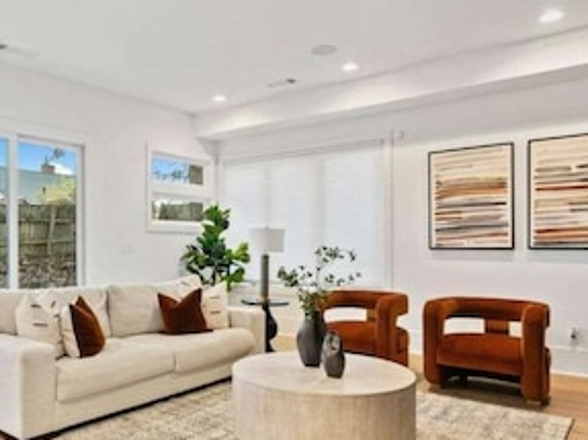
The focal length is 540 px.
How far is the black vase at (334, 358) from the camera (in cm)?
289.6
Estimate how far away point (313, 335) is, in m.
3.119
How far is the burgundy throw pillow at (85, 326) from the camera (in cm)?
349.0
